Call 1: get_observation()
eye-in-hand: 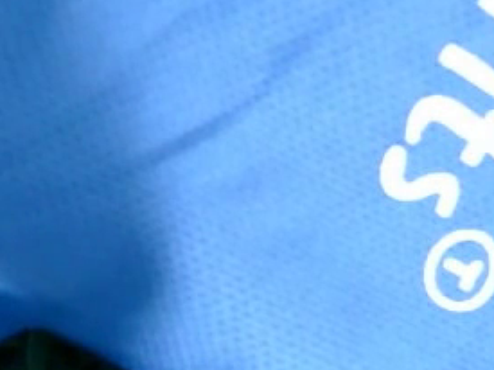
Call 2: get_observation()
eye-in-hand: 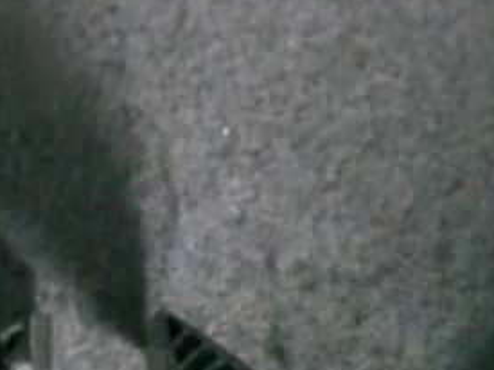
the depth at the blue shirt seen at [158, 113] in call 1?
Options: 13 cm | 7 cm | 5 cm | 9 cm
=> 13 cm
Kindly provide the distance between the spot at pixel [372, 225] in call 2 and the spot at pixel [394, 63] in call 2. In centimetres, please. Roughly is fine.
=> 2 cm
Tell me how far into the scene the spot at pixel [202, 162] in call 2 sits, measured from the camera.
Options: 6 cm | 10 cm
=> 10 cm
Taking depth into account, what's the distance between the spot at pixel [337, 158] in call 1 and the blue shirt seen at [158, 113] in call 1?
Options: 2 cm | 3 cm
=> 3 cm
